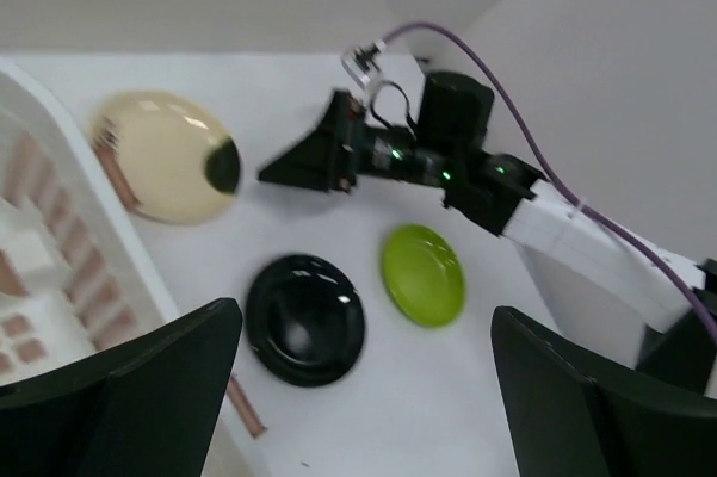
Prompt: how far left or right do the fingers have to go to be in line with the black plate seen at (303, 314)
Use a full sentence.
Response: The left/right displacement of the black plate seen at (303, 314) relative to the tool tip is 8 cm to the left.

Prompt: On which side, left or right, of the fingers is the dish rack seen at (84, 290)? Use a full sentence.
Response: To reach the dish rack seen at (84, 290), the hand has to go left.

